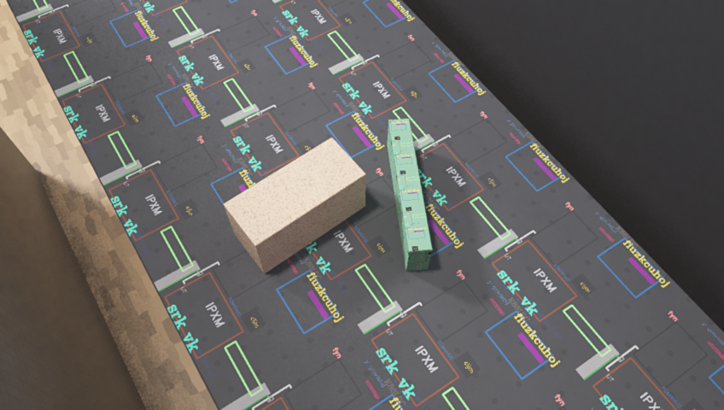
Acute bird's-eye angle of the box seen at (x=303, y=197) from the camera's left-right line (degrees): 38
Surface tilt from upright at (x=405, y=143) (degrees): 90
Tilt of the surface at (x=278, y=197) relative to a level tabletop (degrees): 0
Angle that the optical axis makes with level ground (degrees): 60
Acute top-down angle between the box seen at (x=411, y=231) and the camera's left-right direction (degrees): 84
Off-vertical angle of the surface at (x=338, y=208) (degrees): 0
